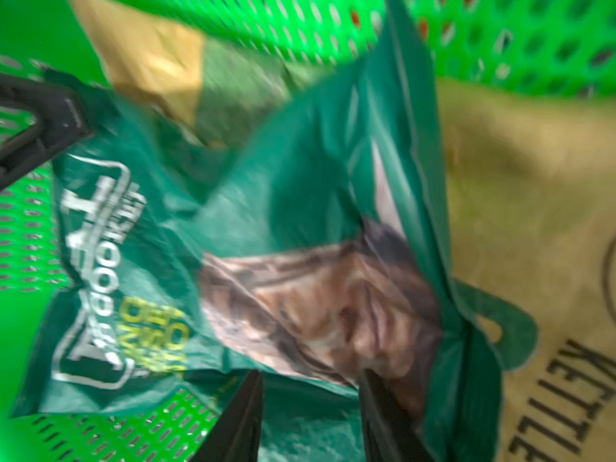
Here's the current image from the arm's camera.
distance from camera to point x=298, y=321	4.3 inches
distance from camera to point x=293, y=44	4.3 inches
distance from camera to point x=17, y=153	4.9 inches
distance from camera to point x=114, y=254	5.3 inches
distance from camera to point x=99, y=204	5.3 inches
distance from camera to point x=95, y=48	5.4 inches
